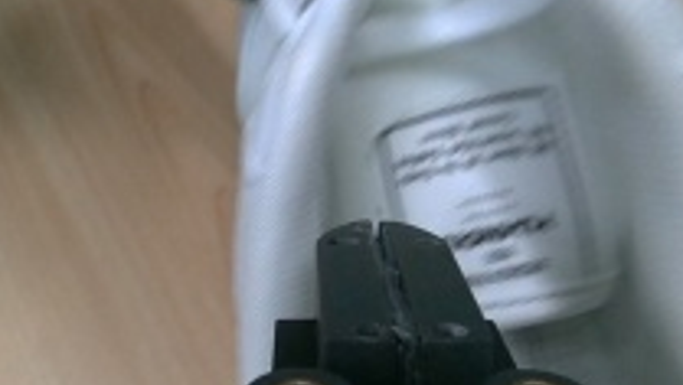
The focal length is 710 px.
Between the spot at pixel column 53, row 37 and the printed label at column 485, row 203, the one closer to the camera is the printed label at column 485, row 203.
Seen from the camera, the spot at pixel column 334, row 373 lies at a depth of 8 cm.
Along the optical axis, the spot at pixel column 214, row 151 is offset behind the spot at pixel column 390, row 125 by 8 cm.
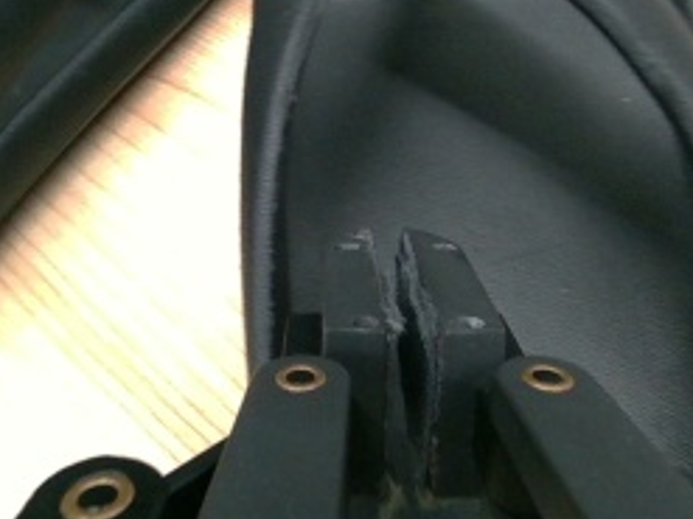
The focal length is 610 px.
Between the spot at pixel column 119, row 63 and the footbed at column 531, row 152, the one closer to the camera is the footbed at column 531, row 152.
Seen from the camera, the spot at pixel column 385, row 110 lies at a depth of 17 cm.
